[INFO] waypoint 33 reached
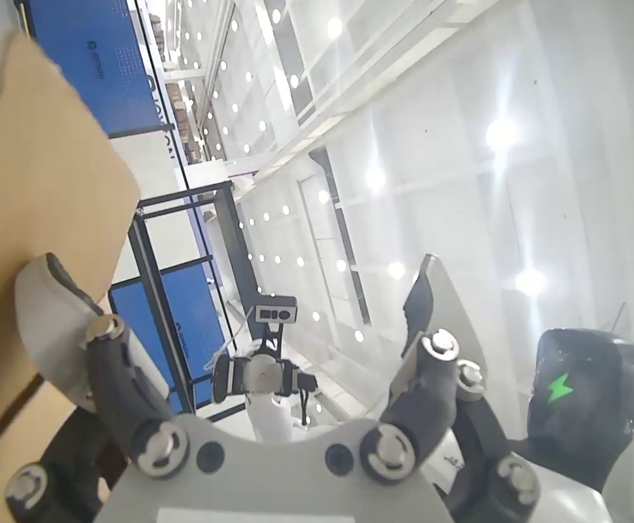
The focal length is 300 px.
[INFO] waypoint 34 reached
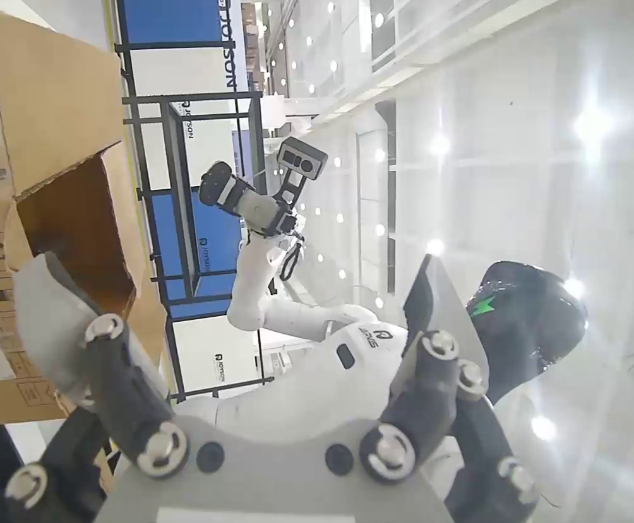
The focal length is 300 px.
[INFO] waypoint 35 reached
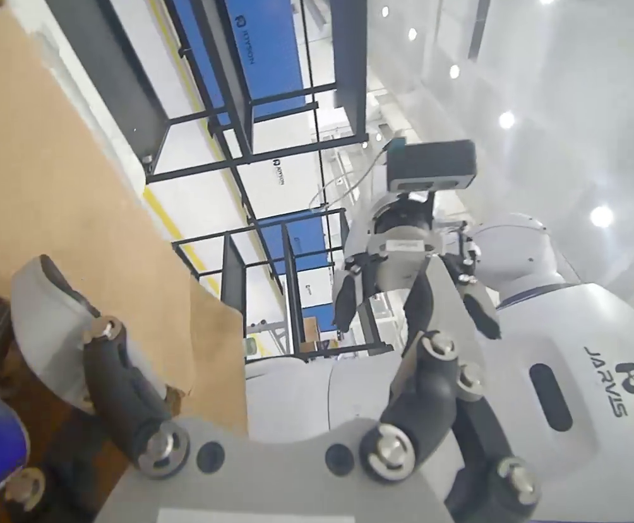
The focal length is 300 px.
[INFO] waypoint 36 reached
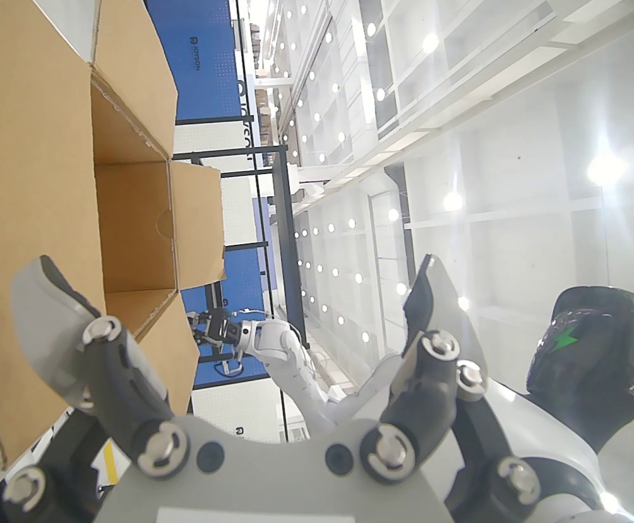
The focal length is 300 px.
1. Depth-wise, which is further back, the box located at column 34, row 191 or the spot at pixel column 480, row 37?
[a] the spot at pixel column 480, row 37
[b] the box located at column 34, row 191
[a] the spot at pixel column 480, row 37
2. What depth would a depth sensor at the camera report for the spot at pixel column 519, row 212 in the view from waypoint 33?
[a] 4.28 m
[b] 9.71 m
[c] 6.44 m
[a] 4.28 m
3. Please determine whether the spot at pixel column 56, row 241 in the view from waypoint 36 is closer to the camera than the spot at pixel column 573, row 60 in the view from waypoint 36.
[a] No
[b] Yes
[b] Yes
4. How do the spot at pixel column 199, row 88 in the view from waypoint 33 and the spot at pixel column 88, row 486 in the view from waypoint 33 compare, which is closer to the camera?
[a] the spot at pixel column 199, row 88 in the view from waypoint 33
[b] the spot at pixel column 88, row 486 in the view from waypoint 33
[b] the spot at pixel column 88, row 486 in the view from waypoint 33
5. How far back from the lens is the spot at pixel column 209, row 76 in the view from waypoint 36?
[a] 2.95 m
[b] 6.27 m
[a] 2.95 m
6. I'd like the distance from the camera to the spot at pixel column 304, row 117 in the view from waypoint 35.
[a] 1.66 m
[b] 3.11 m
[b] 3.11 m
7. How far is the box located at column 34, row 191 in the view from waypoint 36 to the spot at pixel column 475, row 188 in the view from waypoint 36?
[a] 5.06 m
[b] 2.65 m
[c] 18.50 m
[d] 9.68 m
[a] 5.06 m
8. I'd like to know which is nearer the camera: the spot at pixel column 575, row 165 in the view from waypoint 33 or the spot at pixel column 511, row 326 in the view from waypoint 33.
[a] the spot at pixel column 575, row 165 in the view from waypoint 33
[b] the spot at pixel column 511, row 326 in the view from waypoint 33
[a] the spot at pixel column 575, row 165 in the view from waypoint 33
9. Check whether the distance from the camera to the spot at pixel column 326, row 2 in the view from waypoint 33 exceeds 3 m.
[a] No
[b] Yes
[b] Yes
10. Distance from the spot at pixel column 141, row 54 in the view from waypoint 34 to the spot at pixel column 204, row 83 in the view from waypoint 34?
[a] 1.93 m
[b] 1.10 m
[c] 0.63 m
[c] 0.63 m
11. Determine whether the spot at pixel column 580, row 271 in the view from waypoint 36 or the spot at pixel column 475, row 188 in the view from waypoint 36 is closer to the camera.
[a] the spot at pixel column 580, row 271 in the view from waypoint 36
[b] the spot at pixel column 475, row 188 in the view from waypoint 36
[a] the spot at pixel column 580, row 271 in the view from waypoint 36
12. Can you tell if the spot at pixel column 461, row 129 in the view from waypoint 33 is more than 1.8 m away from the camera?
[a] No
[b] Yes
[b] Yes
